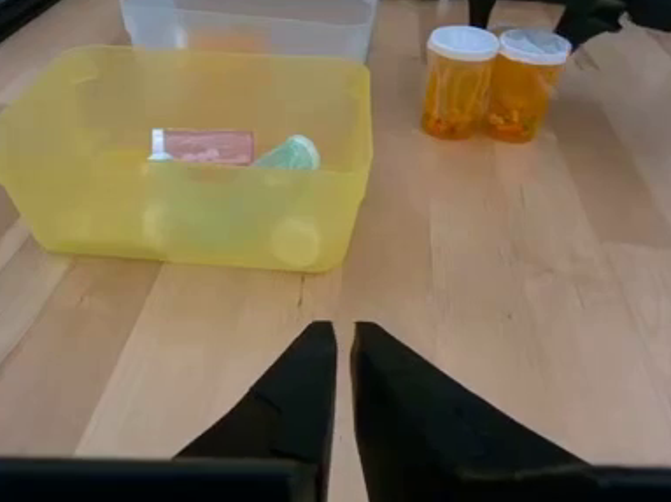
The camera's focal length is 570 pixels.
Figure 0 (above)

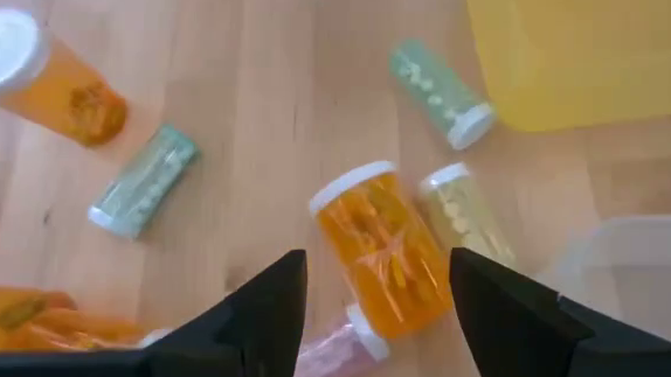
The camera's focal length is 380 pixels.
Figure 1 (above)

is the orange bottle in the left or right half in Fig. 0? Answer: right
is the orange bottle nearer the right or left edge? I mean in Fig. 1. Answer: left
